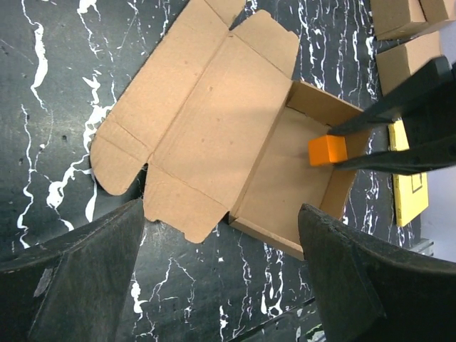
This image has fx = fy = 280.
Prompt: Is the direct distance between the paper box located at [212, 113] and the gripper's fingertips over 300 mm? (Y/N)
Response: N

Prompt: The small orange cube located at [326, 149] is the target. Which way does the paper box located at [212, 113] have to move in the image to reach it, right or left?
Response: right

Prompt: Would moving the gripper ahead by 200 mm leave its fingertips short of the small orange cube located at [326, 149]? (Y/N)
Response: N

